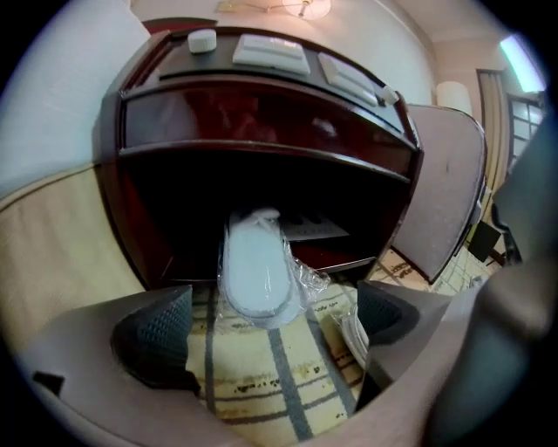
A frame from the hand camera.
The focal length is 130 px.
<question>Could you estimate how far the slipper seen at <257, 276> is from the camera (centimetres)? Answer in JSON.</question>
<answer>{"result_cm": 15.4}</answer>
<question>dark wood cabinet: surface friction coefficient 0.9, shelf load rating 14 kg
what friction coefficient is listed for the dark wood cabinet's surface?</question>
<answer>The listed surface friction coefficient is 0.9.</answer>
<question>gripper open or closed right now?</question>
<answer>Open</answer>
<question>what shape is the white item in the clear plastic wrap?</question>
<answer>It's a long oval with rounded ends.</answer>
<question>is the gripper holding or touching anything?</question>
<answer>It doesn't look to be holding anything; the plastic-wrapped white item is ahead of the gap between the fingers.</answer>
